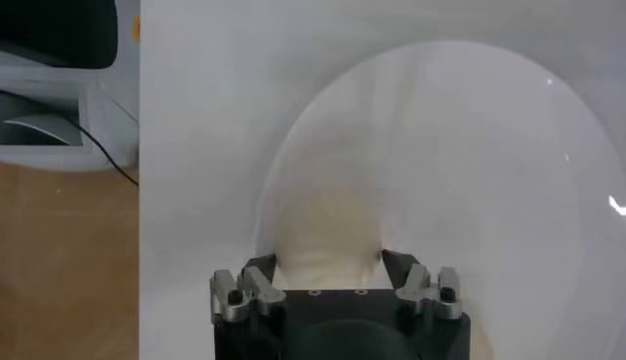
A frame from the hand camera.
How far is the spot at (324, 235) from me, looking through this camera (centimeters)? About 25.7 cm
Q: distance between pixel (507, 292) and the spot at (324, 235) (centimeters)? About 16.8 cm
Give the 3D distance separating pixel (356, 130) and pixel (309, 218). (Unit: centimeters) About 7.6 cm
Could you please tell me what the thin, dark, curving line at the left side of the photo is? A black cable
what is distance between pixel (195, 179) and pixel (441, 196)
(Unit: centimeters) About 19.7 cm
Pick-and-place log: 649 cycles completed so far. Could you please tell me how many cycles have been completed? 649 cycles
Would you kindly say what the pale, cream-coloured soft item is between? The gripper's jaws
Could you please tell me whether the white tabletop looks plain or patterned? Plain
